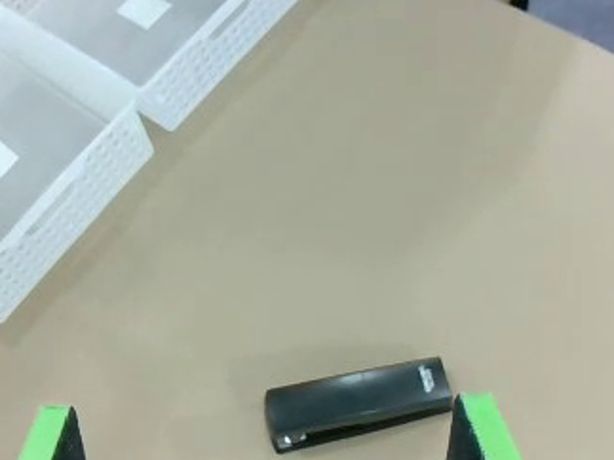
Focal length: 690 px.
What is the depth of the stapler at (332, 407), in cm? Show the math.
True span ≈ 11.3 cm
Opposite edges: (267, 423), (446, 381)
Apparent span = √((446 - 267)² + (423 - 381)²) = 184 px
Distance from the camera = focal length · true span / apparent span = 690 · 11.3 / 184 = 42.4 cm
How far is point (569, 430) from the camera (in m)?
0.400
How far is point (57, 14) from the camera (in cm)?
68.5
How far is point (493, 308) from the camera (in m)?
0.448
